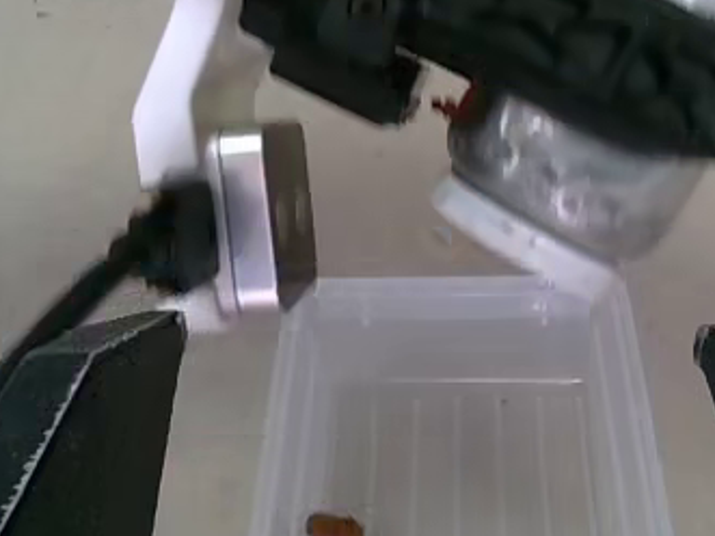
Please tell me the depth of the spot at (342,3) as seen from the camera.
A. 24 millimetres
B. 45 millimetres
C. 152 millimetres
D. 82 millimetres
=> C
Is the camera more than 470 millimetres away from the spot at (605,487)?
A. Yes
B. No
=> B
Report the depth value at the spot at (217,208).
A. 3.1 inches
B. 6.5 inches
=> B
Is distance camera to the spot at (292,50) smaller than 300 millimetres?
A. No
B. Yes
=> B
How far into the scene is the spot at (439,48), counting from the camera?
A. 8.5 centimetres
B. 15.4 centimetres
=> B
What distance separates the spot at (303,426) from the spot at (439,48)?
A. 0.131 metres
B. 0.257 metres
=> A
